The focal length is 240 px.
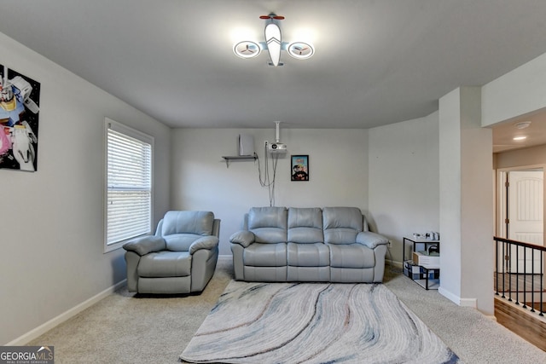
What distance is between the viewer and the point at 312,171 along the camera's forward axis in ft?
15.0

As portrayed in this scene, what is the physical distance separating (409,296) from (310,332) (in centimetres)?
154

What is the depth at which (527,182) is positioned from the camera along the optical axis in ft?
16.5

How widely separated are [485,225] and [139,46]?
392cm

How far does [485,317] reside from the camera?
96.3 inches

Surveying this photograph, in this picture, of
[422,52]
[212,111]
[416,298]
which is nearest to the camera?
[422,52]

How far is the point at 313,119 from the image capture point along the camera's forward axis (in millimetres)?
4004

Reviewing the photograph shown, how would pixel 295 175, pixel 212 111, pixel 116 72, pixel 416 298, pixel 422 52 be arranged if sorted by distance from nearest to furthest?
pixel 422 52, pixel 116 72, pixel 416 298, pixel 212 111, pixel 295 175

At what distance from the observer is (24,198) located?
2.01 meters

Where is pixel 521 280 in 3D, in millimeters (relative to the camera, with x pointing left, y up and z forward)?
(-4928, -1944, 4699)

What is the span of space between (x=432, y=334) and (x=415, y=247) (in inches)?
69.1

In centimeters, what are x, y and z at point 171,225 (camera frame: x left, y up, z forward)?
(154, -66, 357)

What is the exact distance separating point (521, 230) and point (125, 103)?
7.78 metres

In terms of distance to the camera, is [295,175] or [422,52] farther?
[295,175]

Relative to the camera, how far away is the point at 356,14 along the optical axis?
1586mm

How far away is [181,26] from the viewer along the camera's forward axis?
1.72 meters

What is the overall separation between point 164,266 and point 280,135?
2936 mm

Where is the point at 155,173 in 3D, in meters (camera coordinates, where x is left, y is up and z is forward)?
(2.01, 0.15, 4.06)

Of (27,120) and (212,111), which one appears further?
(212,111)

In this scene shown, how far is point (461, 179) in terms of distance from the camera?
2.71 meters

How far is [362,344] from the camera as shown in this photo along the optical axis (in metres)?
2.00

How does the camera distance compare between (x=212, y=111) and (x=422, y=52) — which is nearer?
(x=422, y=52)

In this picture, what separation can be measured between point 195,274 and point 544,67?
13.2 feet
